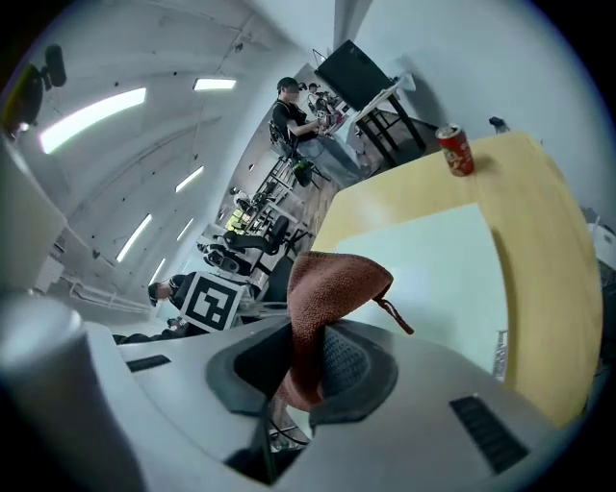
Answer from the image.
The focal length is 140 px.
<question>The spot at pixel (259, 246) — depth, in feet?</question>
<answer>6.5 ft</answer>
<question>In terms of depth, which comes first from the camera: the spot at pixel (385, 348) or the spot at pixel (207, 121)?</question>
<answer>The spot at pixel (385, 348)</answer>
<question>What's the range from the camera to the spot at pixel (269, 243), in feet?</question>
<answer>6.6 ft</answer>
<question>Need depth of the spot at pixel (212, 150) from the camera. Use feet.</question>
<answer>12.0 ft</answer>
